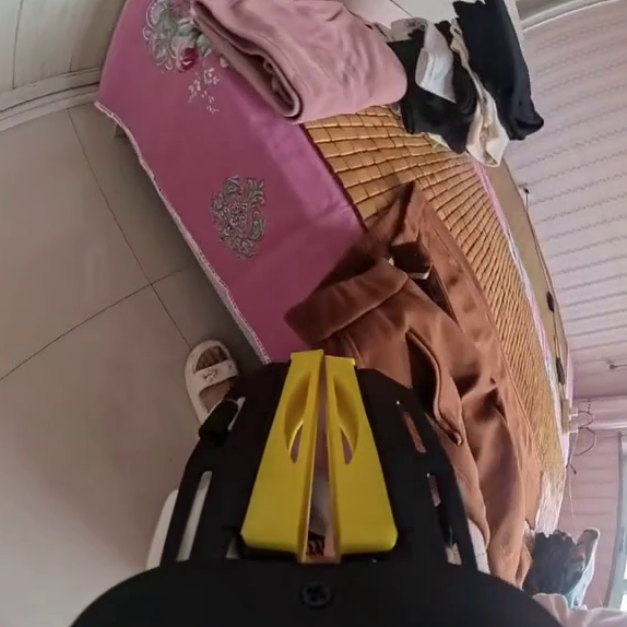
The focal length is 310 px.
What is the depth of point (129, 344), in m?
0.623
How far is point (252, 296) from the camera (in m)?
0.524
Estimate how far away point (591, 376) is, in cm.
209.1
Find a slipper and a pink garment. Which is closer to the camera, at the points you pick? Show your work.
Slipper: pixel (225, 368), depth ≈ 73.5 cm
Pink garment: pixel (250, 194), depth ≈ 39.9 cm
Depths: 39.9 < 73.5
Answer: pink garment
